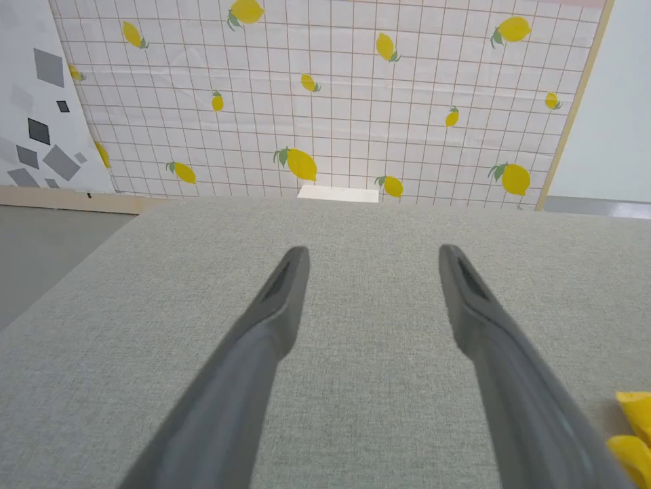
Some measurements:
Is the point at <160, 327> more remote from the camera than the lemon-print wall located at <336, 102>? no
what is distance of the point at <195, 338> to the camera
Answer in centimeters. 24.0 cm
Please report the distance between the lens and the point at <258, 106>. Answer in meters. 0.819 m
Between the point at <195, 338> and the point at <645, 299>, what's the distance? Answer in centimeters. 35.6 cm
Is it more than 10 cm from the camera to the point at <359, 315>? yes
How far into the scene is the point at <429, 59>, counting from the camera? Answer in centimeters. 70.3 cm
